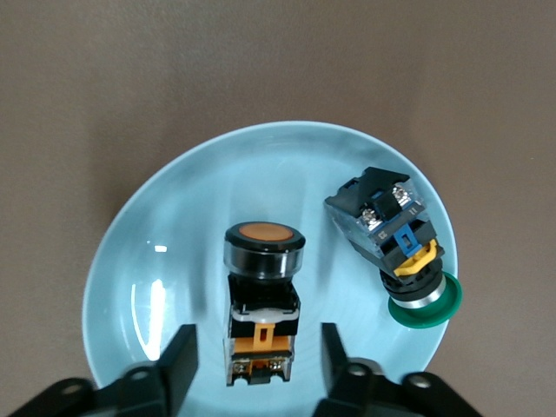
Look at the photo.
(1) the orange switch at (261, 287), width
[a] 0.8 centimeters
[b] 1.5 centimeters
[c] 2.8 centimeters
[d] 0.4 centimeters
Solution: c
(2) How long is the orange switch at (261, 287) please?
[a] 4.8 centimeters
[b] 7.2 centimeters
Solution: b
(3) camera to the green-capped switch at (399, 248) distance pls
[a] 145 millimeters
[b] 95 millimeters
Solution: a
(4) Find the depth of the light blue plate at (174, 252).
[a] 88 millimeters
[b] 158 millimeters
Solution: b
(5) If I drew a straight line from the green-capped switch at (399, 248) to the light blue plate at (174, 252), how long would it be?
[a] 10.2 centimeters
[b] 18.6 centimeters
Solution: a
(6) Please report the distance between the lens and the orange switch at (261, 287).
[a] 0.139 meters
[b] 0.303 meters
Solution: a
